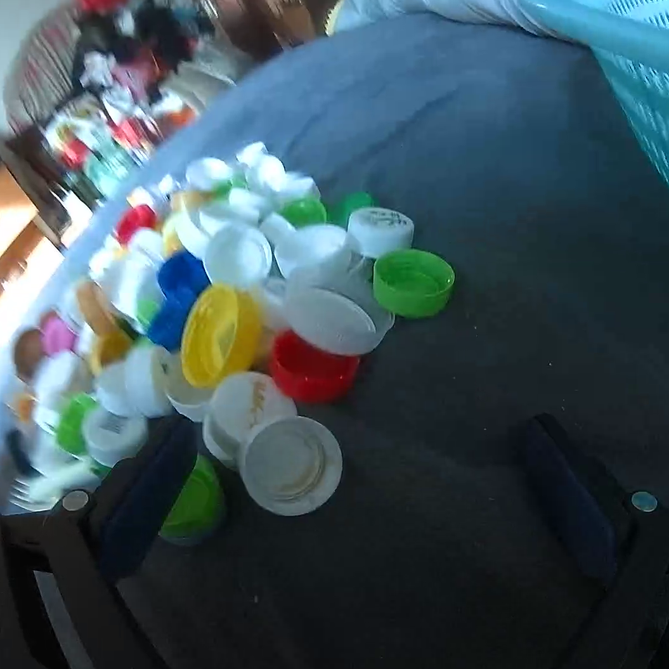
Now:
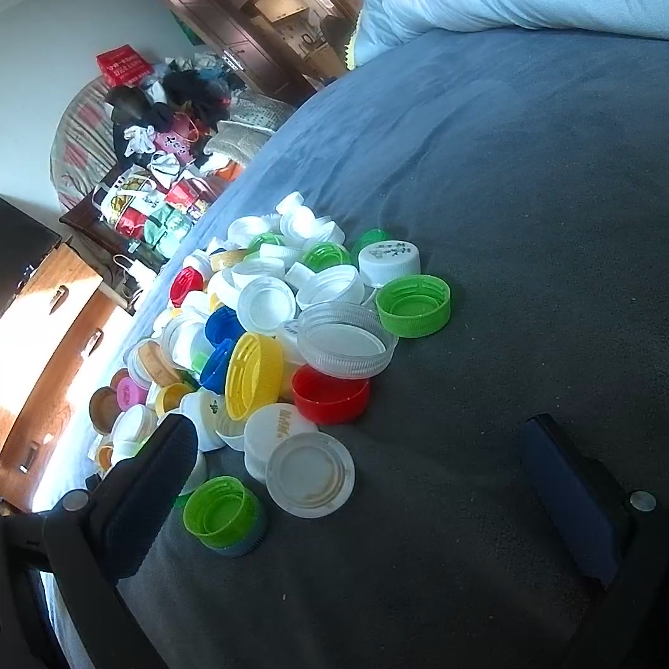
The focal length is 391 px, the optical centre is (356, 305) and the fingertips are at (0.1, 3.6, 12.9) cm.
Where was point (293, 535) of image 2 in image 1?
[264, 527]
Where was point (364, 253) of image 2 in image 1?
[356, 216]
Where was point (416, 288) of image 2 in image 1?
[414, 264]
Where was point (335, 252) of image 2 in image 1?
[318, 209]
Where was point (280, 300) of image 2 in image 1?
[254, 253]
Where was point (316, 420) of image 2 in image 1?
[296, 397]
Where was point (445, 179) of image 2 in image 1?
[439, 157]
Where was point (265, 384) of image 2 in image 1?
[238, 349]
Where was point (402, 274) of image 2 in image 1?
[398, 246]
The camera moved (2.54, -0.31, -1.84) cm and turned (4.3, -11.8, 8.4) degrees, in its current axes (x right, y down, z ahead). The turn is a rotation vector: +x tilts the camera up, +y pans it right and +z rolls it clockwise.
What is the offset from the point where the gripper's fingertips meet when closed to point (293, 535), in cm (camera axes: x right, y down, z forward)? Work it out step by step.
Match in image 1: (264, 527)
Lens distortion: large, but it has little effect on this depth
With the camera's turn undone = (264, 527) rotated by (-4.3, 11.8, -8.4) degrees = (380, 569)
Parallax in x = 380 − 293 = 87 px
Pixels from centre = 380 − 356 = 24 px
Depth = (focal length × move right − pixels from centre × move ahead) / parallax = (391 × 2.54 − 24 × (-1.84)) / 87 = (993.14 − (-44.16)) / 87 = 1037.3 / 87 = 11.9 cm
Right of the camera ≈ -2.2 cm
Down from the camera ≈ 8.1 cm
Offset = (right, down, depth) − fingertips = (-2.2, 8.1, 11.9) − (0.1, 3.6, 12.9) = (-2.3, 4.5, -1.0) cm
Between the fingers? no
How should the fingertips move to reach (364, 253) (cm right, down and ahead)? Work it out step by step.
Match in image 1: (356, 216)
Lens distortion: small
With the camera's turn undone = (356, 216) rotated by (-4.3, 11.8, -8.4) degrees = (426, 240)
Parallax in x = 426 − 364 = 62 px
Pixels from centre = 426 − 356 = 70 px
Depth = (focal length × move right − pixels from centre × move ahead) / parallax = (391 × 2.54 − 70 × (-1.84)) / 62 = (993.14 − (-128.8)) / 62 = 1121.94 / 62 = 18.1 cm
Right of the camera = (x − centre x) × depth / focal length = (364 − 356) × 18.1 / 391 = 0.4 cm
Down from the camera = (y − centre y) × depth / focal length = (253 − 305) × 18.1 / 391 = -2.4 cm
Offset = (right, down, depth) − fingertips = (0.4, -2.4, 18.1) − (0.1, 3.6, 12.9) = (0.3, -6.0, 5.2) cm
Between the fingers? no
